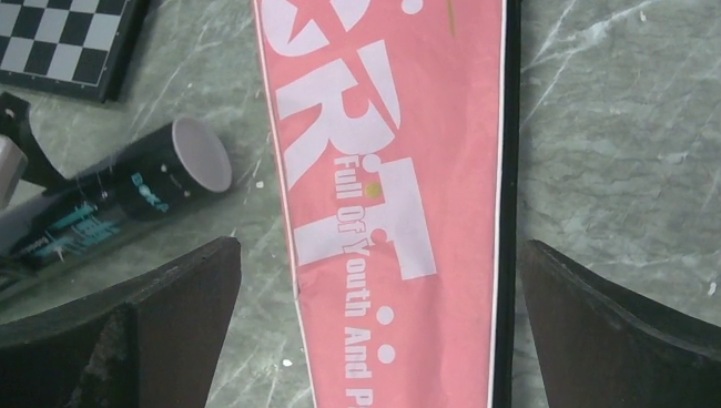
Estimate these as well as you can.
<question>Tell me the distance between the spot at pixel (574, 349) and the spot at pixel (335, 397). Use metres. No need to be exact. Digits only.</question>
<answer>0.25</answer>
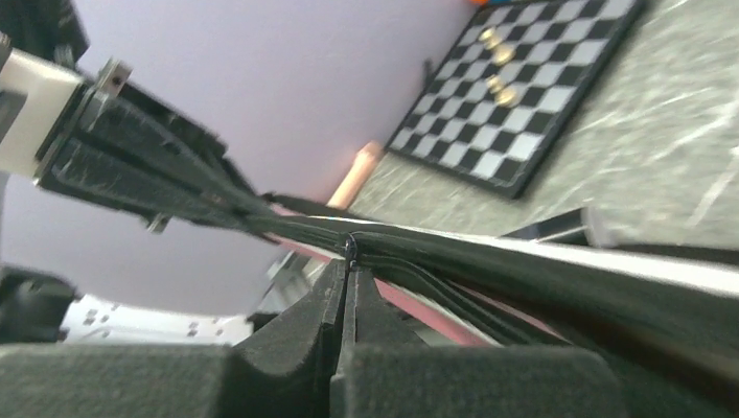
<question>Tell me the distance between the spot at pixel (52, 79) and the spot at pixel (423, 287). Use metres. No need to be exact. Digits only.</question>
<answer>0.21</answer>
